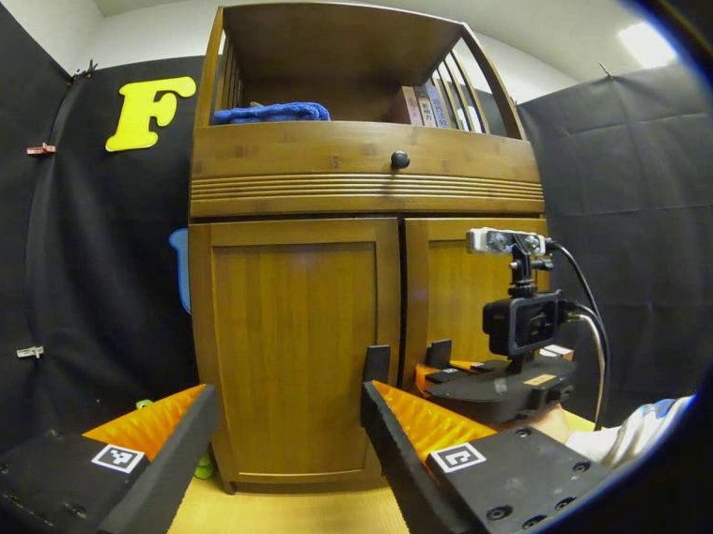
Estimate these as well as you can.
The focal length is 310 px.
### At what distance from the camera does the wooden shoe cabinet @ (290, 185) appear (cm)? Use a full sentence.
The estimated depth of the wooden shoe cabinet @ (290, 185) from the camera is 37.9 cm.

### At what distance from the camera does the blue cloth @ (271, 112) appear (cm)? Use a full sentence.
The estimated depth of the blue cloth @ (271, 112) from the camera is 41.7 cm.

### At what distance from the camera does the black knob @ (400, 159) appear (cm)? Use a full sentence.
The estimated depth of the black knob @ (400, 159) from the camera is 39.5 cm.

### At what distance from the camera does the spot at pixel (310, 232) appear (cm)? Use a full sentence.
The estimated depth of the spot at pixel (310, 232) from the camera is 38.7 cm.

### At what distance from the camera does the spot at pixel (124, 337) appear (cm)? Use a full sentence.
The estimated depth of the spot at pixel (124, 337) from the camera is 65.1 cm.

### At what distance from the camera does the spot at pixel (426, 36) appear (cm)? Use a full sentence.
The estimated depth of the spot at pixel (426, 36) from the camera is 55.4 cm.

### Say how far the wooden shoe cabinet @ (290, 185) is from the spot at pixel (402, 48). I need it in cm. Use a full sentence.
The 3D distance between the wooden shoe cabinet @ (290, 185) and the spot at pixel (402, 48) comes to 64.5 cm.

